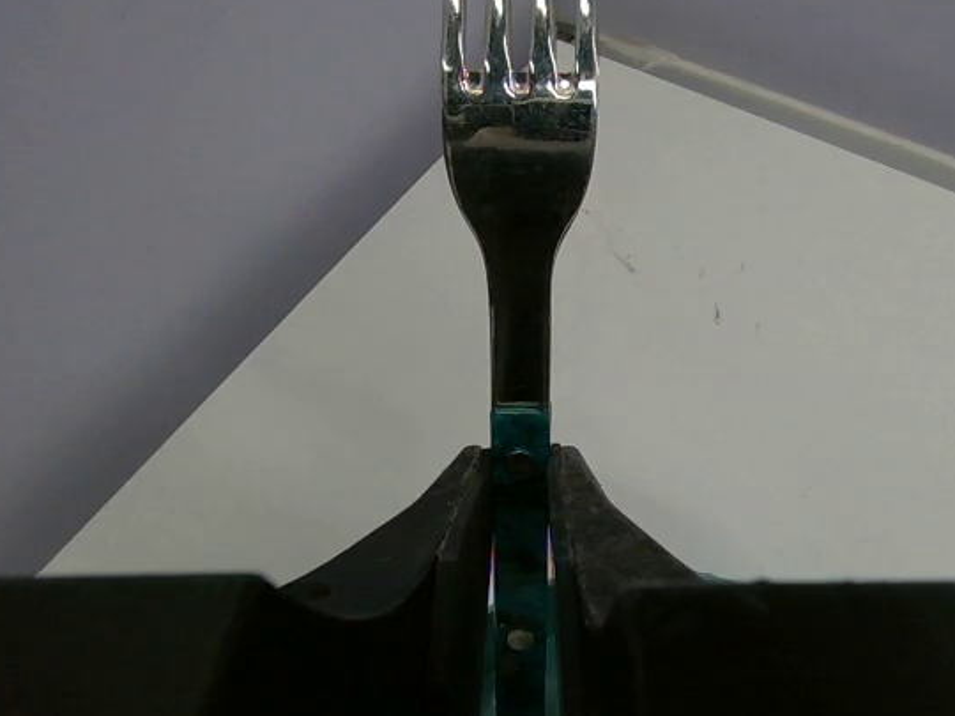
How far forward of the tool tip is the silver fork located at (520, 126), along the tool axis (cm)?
1.7 centimeters
